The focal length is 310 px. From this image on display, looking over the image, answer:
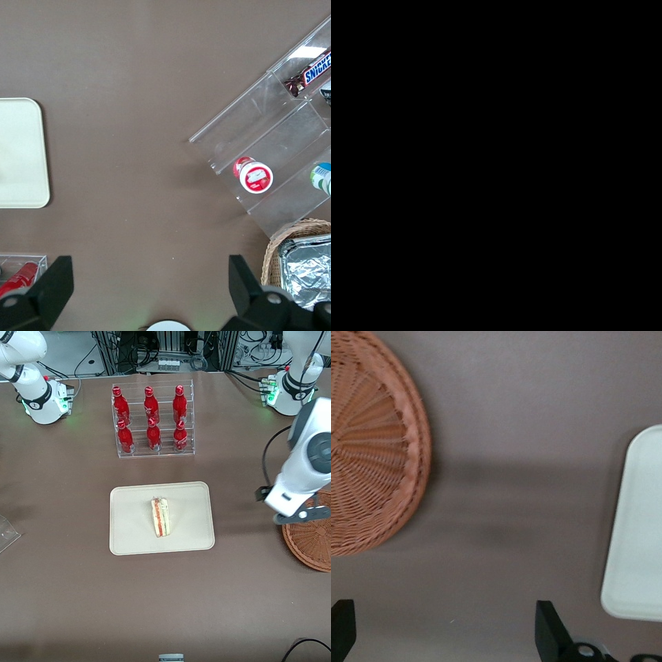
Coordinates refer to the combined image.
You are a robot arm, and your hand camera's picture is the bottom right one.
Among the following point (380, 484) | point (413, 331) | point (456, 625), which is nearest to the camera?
point (413, 331)

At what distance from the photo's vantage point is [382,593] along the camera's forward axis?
1.527 ft

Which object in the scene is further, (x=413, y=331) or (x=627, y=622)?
(x=627, y=622)

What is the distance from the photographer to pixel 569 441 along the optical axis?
39.3 centimetres

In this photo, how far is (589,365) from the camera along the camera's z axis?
0.37 m

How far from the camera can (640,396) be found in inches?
14.81

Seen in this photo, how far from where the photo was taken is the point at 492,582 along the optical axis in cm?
45.2

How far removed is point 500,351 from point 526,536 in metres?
0.24

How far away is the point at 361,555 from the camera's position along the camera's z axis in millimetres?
448

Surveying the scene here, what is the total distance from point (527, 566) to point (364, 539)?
22.9cm

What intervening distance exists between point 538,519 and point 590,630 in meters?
0.20

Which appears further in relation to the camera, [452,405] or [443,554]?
[443,554]

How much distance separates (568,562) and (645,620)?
0.15 metres

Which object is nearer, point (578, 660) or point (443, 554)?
point (578, 660)

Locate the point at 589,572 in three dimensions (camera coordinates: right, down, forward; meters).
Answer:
(0.130, 0.109, 0.442)

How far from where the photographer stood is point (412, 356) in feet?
1.21

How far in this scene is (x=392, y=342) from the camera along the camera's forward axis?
1.198 feet

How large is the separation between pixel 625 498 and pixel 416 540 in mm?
290

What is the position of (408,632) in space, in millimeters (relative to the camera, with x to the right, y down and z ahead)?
(-144, 224, 485)

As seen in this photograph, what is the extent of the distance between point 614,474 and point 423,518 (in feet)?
0.85

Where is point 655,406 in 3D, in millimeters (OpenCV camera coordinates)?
(185, -105, 378)

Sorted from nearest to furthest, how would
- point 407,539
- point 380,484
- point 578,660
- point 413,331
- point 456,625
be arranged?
point 578,660 → point 413,331 → point 380,484 → point 407,539 → point 456,625

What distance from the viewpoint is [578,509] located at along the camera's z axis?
417 mm
